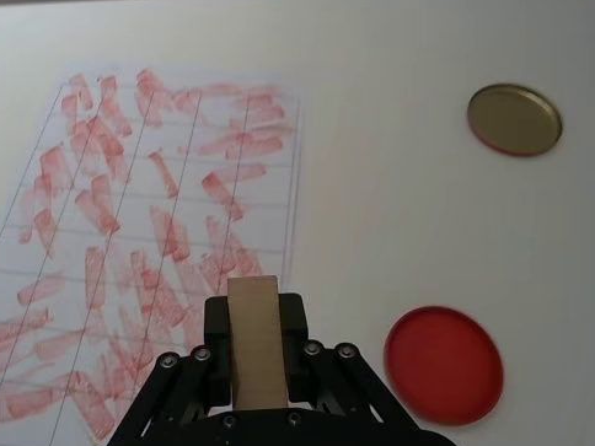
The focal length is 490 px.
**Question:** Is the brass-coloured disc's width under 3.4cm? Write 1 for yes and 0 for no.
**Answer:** 0

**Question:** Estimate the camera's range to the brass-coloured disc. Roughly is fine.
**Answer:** I'd say 36cm.

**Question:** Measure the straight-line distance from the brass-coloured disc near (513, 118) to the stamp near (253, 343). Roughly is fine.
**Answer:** Around 30cm, point to point.

